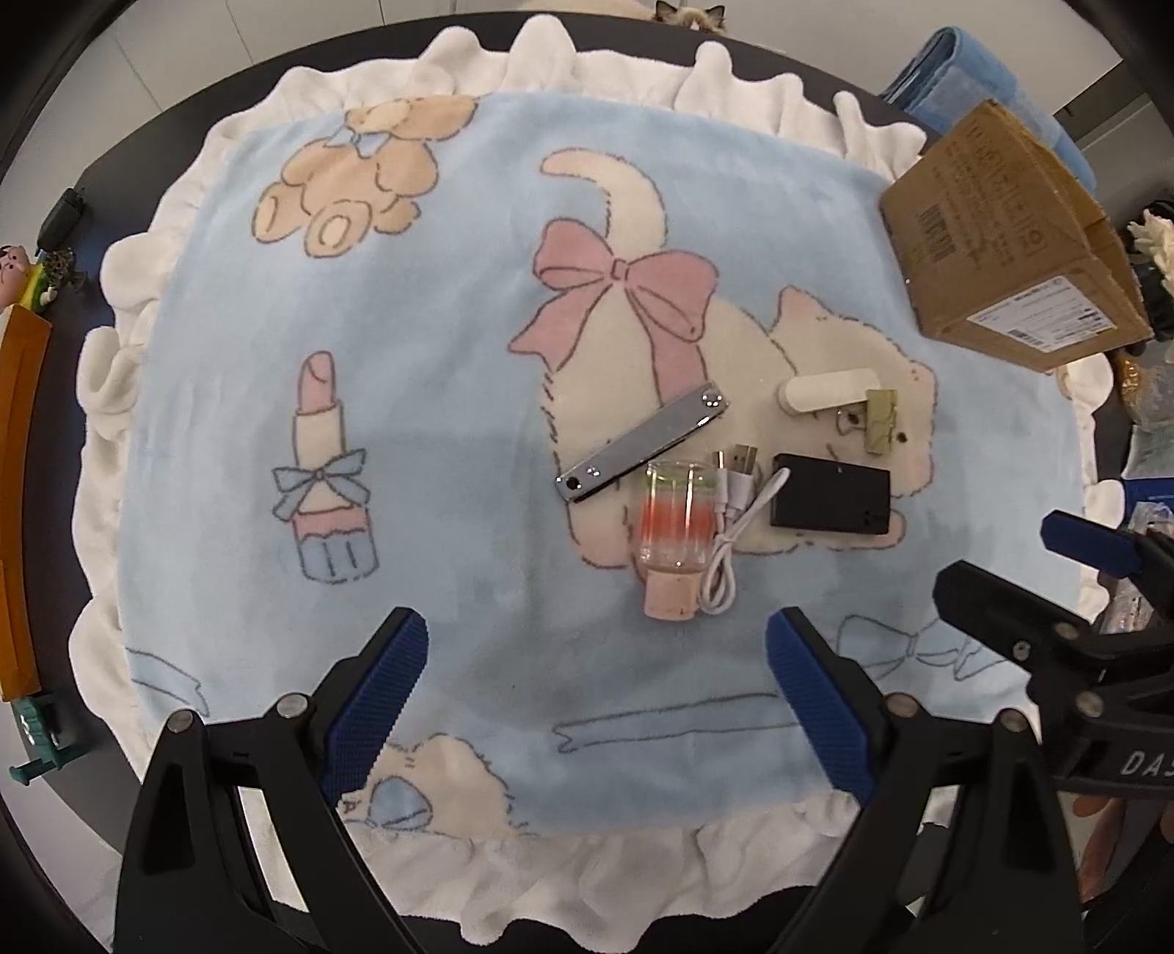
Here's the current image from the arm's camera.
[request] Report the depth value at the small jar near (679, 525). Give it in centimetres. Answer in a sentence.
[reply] From the viewpoint of this photo, the small jar near (679, 525) is 17.6 cm away.
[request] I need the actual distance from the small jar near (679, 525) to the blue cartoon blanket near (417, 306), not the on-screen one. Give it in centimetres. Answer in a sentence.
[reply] The small jar near (679, 525) and the blue cartoon blanket near (417, 306) are 14.6 cm apart.
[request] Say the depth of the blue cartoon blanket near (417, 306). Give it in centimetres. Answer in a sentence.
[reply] The blue cartoon blanket near (417, 306) sits 17.6 cm from the camera.
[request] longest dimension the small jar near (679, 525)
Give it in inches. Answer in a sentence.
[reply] In the real world, the longest dimension of the small jar near (679, 525) is about 2.5 in.
